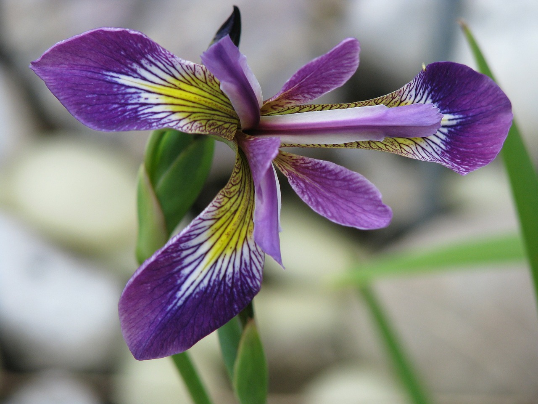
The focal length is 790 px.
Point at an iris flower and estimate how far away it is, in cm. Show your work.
Pixel: (257, 138)
Opposite edges: (82, 121), (508, 112)
Apparent size = √((508 - 82)² + (121 - 112)²) = 426 px
Physical size ≈ 6.7 cm
Distance from the camera = focal length × physical size / apparent size = 790 × 6.7 / 426 = 12.4 cm
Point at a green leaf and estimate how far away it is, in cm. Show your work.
Pixel: (438, 259)
Opposite edges: (336, 280), (522, 244)
Apparent size = √((522 - 336)² + (280 - 244)²) = 189 px
Physical size ≈ 4.6 cm
Distance from the camera = focal length × physical size / apparent size = 790 × 4.6 / 189 = 19.2 cm
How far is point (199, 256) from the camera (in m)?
0.122
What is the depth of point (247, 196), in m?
0.129
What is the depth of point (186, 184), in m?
0.143
